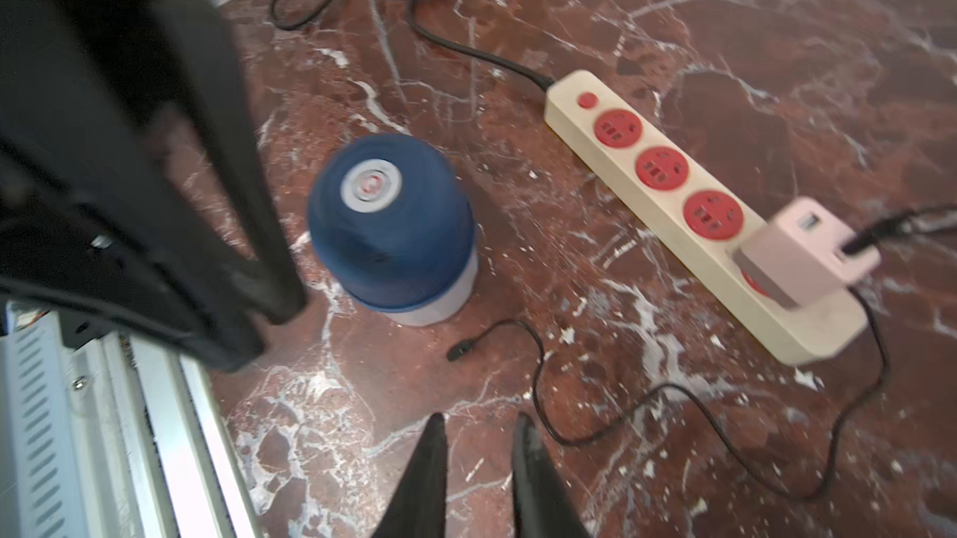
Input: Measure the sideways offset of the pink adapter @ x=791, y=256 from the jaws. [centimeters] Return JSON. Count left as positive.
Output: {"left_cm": -16.0}
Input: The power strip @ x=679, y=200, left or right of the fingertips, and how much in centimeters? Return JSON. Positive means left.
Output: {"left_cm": -14.0}
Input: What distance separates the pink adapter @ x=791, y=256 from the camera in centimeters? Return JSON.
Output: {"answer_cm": 18.1}
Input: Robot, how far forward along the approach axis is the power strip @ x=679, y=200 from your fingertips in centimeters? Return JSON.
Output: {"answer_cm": 16.8}
